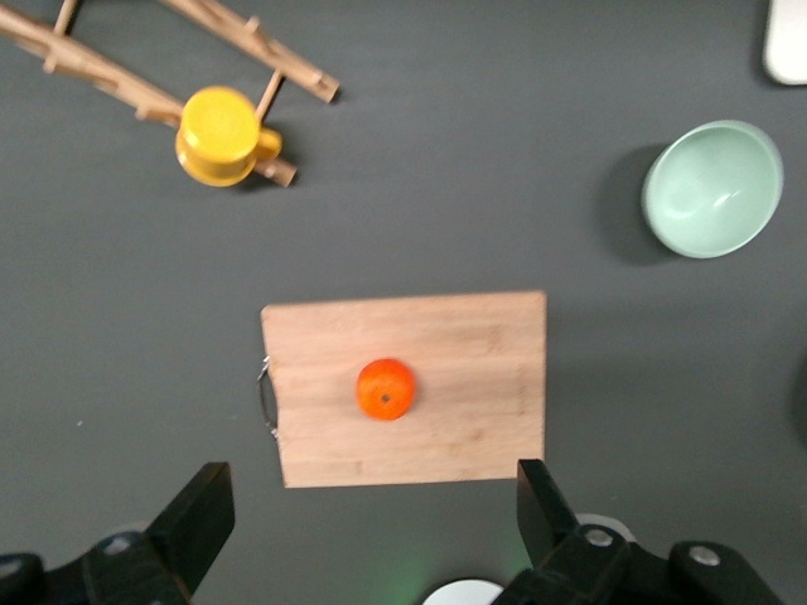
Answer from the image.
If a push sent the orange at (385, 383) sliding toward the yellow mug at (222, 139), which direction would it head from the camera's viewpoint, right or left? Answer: Left
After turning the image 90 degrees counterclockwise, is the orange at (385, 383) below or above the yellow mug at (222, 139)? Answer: Above
